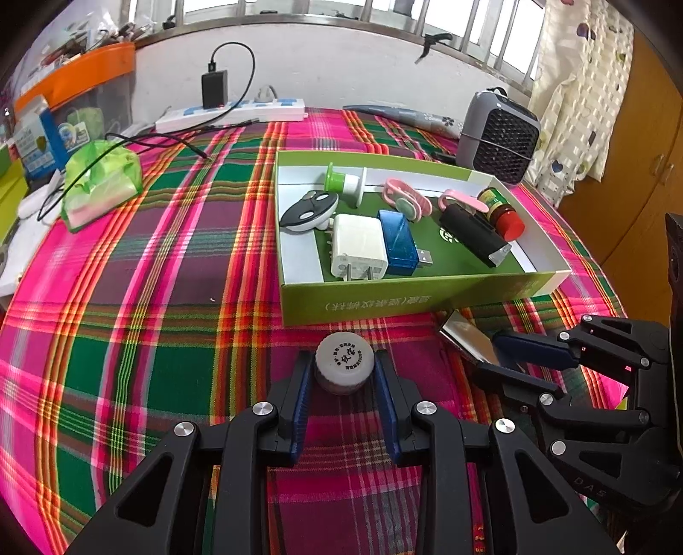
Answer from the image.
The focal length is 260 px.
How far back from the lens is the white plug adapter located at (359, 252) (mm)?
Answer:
150 millimetres.
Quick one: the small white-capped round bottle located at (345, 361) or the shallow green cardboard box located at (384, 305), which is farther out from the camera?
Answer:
The shallow green cardboard box.
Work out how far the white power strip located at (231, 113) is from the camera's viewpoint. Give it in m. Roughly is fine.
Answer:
0.31 metres.
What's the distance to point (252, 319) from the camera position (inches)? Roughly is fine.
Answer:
5 inches.
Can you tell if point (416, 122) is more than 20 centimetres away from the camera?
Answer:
Yes.
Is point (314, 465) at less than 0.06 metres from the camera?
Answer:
No.
